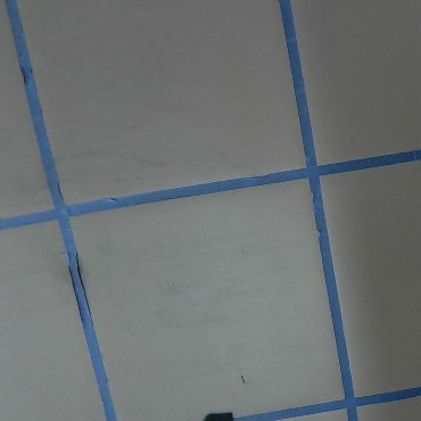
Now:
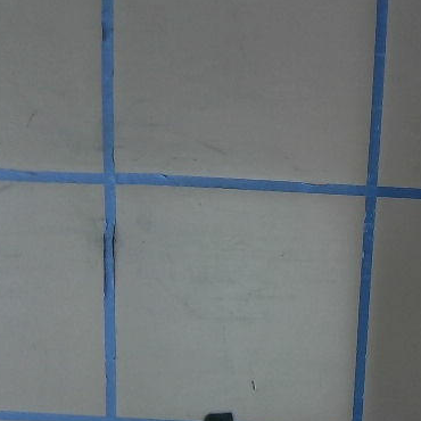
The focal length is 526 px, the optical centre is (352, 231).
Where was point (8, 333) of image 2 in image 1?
[1, 380]
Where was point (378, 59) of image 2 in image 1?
[291, 44]
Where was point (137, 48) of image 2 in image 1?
[58, 83]
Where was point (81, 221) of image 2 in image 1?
[44, 259]
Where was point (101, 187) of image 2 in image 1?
[56, 222]
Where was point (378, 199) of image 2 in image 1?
[321, 178]
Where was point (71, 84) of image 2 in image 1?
[4, 131]
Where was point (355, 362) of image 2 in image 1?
[334, 337]
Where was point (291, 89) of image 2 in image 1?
[214, 90]
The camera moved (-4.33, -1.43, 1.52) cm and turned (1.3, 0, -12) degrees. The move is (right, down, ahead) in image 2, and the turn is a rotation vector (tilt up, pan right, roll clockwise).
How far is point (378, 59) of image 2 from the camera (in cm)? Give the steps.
Match in image 1: (291, 44)
Lens distortion: small
Corrected for the turn = (291, 44) rotated by (-1.3, 0, 12) degrees = (330, 49)
Shift in x = 330 − 378 = -48 px
Pixels from centre = 330 − 352 = -22 px
Depth = (focal length × move right − pixels from centre × move ahead) ÷ shift = (526 × (-4.33) − (-22) × 1.52) ÷ (-48) = (-2277.58 − (-33.44)) ÷ (-48) = -2244.14 ÷ (-48) = 46.8 cm
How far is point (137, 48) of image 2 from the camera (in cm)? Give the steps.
Match in image 1: (58, 83)
Lens distortion: small
Corrected for the turn = (58, 83) rotated by (-1.3, 0, 12) degrees = (96, 38)
Shift in x = 96 − 137 = -41 px
Pixels from centre = 96 − 352 = -256 px
Depth = (focal length × move right − pixels from centre × move ahead) ÷ shift = (526 × (-4.33) − (-256) × 1.52) ÷ (-41) = (-2277.58 − (-389.12)) ÷ (-41) = -1888.46 ÷ (-41) = 46.1 cm
